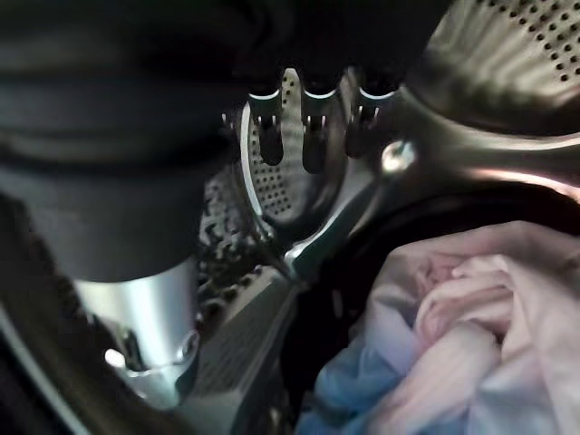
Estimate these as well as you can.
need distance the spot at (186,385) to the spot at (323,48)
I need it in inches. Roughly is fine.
4 inches.
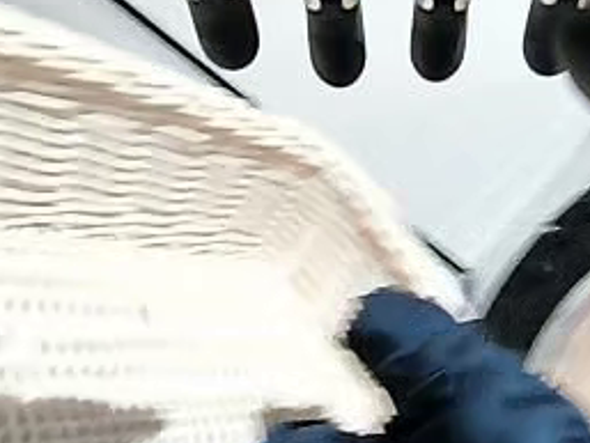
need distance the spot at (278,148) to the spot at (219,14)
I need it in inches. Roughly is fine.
6 inches.
